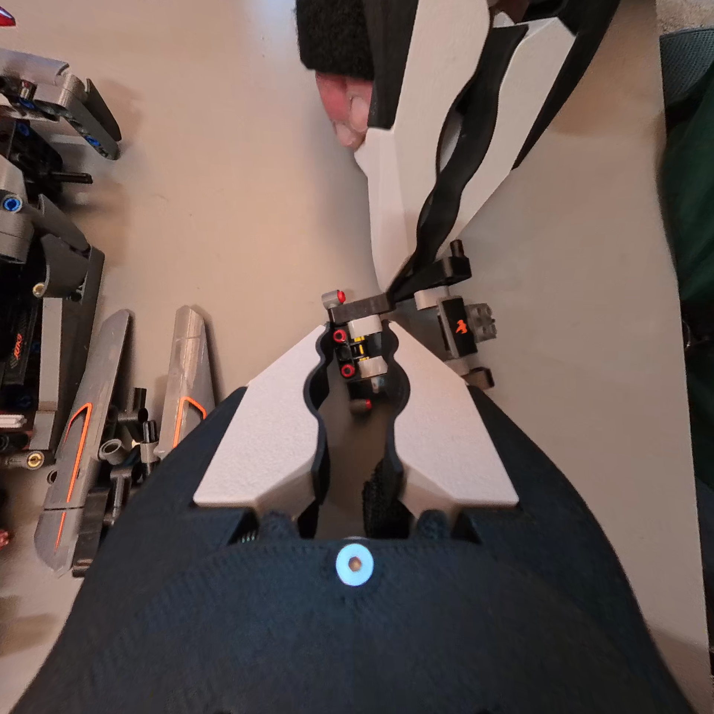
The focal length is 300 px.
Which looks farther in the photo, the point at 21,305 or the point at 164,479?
the point at 21,305

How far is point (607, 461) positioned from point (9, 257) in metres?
0.281

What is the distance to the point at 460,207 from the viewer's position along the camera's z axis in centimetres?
12.2

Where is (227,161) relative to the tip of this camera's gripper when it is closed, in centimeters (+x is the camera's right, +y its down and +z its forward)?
(-7.2, -9.2, 1.4)

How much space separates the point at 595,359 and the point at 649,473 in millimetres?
64

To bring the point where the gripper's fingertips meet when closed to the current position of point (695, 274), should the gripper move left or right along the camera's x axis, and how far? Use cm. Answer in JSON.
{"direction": "right", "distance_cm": 18.9}

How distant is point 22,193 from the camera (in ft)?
0.370

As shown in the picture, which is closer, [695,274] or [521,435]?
[521,435]

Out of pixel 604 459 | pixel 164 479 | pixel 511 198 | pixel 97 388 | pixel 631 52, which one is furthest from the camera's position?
pixel 631 52

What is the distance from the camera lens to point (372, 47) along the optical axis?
0.085 metres

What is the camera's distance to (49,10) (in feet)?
0.560

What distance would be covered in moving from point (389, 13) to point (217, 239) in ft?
0.386

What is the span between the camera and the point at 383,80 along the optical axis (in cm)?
8.7

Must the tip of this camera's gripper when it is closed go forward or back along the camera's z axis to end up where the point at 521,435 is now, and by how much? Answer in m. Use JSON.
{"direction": "back", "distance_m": 0.074}

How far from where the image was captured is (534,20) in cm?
9.8

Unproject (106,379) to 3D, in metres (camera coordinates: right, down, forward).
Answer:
(-0.112, 0.010, 0.133)

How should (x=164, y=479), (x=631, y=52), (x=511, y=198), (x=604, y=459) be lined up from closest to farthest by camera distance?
(x=164, y=479) → (x=604, y=459) → (x=511, y=198) → (x=631, y=52)

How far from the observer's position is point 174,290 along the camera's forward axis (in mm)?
152

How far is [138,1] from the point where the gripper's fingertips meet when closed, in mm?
235

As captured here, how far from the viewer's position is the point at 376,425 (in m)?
0.149

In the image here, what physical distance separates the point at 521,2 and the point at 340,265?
11.4 cm

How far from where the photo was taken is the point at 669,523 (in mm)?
153

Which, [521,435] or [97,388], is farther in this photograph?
[97,388]

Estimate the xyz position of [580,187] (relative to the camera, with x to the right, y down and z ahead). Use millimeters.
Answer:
(136, -103, 182)

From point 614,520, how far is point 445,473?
148 millimetres

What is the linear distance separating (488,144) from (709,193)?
152mm

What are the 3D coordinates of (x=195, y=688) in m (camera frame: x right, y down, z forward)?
(-0.020, 0.042, 0.038)
